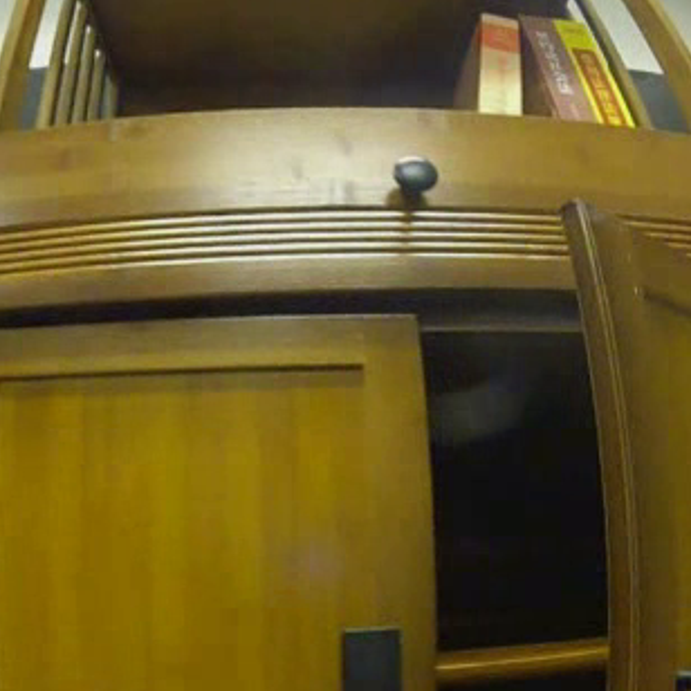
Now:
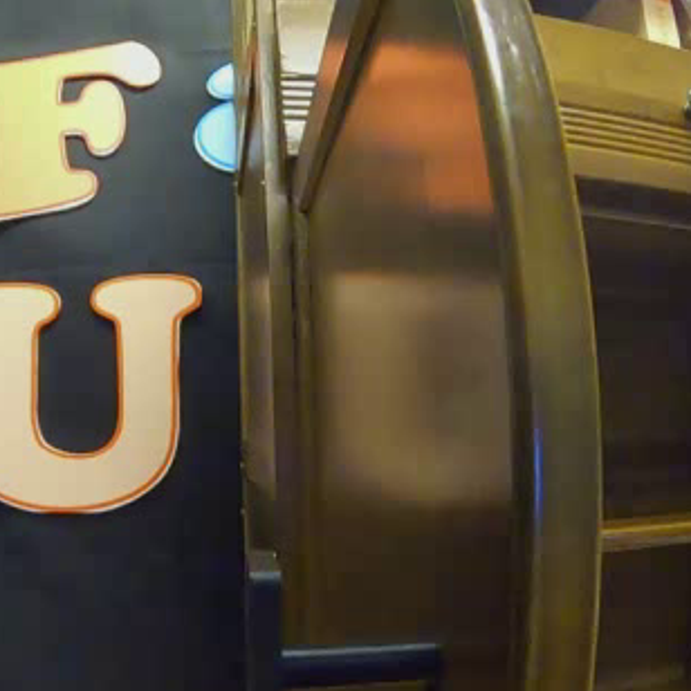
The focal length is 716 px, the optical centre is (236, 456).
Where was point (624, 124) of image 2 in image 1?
[305, 220]
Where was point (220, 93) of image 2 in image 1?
hidden
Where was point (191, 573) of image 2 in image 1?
hidden
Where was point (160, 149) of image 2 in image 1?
hidden
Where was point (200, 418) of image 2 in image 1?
hidden
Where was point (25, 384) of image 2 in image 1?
out of view
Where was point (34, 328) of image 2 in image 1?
out of view
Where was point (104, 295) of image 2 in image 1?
out of view
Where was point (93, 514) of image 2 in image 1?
out of view
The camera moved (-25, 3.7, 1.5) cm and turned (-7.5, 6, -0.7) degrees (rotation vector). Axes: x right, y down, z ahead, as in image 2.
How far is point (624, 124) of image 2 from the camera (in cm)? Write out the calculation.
Match in image 1: (305, 220)
Lens distortion: too large to triangulate
Estimated depth ≈ 38.0 cm
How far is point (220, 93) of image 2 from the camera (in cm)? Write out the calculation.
Match in image 1: hidden, so can't triangulate
Estimated depth ≈ 86.3 cm
